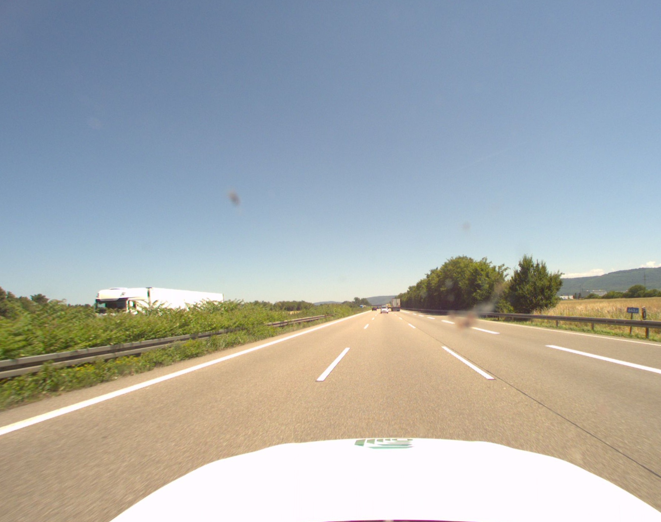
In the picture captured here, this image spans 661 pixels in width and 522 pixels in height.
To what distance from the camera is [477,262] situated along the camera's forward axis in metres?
47.2

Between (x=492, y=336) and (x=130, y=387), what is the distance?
577 inches

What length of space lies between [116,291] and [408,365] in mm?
28866

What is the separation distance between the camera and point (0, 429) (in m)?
5.08

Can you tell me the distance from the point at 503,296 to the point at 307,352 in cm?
2725

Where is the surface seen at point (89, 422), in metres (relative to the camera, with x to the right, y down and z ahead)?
(-3.21, 2.18, 5.14)

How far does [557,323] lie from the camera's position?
21.0 meters

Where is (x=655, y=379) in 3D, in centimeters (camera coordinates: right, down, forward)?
(639, 225, 601)

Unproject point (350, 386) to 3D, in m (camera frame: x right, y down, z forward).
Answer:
(0.41, 2.37, 6.67)

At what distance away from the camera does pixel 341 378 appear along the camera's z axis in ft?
24.6

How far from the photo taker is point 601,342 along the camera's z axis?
1213 centimetres

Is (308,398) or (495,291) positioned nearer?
(308,398)

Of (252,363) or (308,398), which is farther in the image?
(252,363)

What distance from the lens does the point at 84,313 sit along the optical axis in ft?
32.1

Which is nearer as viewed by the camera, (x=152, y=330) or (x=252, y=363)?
(x=252, y=363)

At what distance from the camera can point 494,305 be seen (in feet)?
125

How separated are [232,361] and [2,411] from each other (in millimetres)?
5122

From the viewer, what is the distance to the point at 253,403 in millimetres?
5712

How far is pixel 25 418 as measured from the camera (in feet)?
18.4

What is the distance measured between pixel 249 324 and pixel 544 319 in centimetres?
2262

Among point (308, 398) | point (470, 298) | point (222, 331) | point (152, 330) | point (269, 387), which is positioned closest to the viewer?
point (308, 398)

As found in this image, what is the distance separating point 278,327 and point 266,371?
1184 cm

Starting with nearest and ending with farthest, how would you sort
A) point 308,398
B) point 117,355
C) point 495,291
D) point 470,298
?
1. point 308,398
2. point 117,355
3. point 495,291
4. point 470,298
